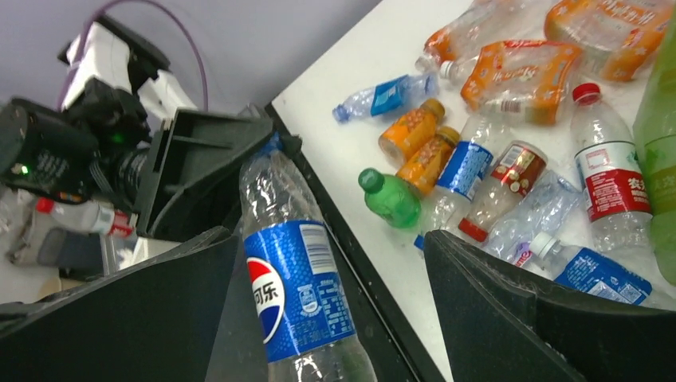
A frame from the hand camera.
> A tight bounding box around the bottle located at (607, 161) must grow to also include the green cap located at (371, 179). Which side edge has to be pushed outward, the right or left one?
left
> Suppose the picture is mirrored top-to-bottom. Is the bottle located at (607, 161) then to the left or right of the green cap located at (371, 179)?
right
